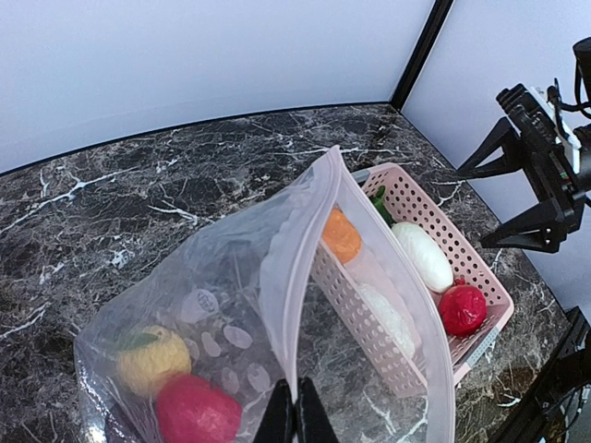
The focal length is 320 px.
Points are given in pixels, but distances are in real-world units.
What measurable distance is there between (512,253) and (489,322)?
283 millimetres

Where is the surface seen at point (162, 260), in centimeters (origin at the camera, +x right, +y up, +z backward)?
(-14.9, -4.5, -35.9)

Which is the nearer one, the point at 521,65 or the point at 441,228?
the point at 441,228

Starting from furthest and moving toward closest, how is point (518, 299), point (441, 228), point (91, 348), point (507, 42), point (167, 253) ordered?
point (507, 42), point (518, 299), point (441, 228), point (167, 253), point (91, 348)

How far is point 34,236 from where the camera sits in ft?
1.182

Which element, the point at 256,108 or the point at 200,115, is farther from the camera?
the point at 256,108

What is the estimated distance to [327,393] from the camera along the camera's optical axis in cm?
33.0

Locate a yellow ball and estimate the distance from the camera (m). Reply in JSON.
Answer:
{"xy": [152, 361], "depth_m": 0.248}

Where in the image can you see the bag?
(232, 305)

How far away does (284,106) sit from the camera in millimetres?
681

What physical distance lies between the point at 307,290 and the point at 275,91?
1.433ft

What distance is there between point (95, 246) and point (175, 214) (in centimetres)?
12.6

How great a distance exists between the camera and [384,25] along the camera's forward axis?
0.608 metres

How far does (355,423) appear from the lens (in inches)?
12.28

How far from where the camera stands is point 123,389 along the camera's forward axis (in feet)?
0.833

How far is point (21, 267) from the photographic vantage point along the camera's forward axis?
0.329m

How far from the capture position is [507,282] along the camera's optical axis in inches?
19.31

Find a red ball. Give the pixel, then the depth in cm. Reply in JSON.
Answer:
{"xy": [199, 411], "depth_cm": 21.0}

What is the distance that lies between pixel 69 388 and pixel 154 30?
0.519 m

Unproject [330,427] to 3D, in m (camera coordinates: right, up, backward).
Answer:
(0.010, -0.048, -0.064)
